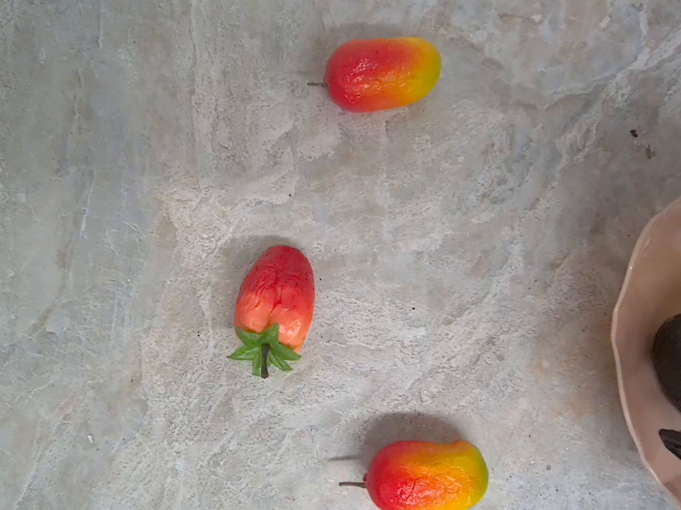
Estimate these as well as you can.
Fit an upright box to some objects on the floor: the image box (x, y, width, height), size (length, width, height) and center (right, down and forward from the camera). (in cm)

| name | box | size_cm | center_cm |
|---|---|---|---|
| red strawberry | [229, 246, 86, 132] | [7.8, 4.7, 4.3] | [-4.3, 3.6, 30.3] |
| red yellow mango | [324, 37, 117, 75] | [7.4, 3.9, 3.8] | [2.7, -11.0, 34.4] |

